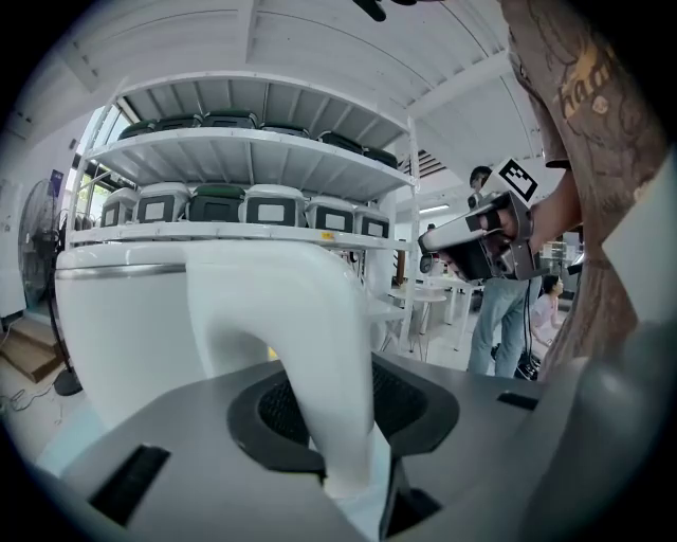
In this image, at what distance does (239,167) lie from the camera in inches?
31.12

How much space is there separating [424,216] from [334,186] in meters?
4.640

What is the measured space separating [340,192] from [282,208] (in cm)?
63.3

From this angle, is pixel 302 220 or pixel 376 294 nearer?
pixel 302 220

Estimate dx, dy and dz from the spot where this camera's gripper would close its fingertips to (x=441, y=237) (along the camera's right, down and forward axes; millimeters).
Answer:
(121, -96, 69)

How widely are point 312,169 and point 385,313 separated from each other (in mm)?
977

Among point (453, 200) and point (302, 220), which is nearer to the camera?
point (302, 220)

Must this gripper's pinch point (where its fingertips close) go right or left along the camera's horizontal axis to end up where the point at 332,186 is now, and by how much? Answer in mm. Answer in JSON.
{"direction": "left", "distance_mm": 56}

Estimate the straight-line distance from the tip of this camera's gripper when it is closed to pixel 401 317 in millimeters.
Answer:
979

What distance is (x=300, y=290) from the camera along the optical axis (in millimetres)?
62

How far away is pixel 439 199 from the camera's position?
12.291ft

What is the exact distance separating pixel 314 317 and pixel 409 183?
1.108 meters

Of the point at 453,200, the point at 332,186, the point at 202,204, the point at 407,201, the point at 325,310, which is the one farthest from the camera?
the point at 407,201

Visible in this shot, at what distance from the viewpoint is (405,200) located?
4144 mm

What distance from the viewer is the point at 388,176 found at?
0.834 metres

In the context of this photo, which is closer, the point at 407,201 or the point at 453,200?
the point at 453,200

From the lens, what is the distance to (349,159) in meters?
0.696

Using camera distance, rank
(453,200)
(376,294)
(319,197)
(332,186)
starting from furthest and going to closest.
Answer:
1. (453,200)
2. (376,294)
3. (332,186)
4. (319,197)

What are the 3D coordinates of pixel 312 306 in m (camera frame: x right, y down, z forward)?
(-0.010, 0.014, 0.061)

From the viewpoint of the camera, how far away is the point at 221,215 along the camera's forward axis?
0.650 meters

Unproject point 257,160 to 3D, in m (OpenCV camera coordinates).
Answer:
(-0.458, -0.627, 0.734)

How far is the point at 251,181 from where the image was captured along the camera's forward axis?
3.147 feet

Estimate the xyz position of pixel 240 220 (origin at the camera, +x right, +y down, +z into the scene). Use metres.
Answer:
(-0.477, -0.248, 0.685)

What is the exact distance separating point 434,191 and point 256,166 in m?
4.146

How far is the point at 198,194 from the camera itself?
582 mm

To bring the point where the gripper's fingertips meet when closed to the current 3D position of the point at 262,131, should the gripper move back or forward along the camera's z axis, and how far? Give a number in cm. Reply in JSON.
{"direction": "forward", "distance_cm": 40.9}
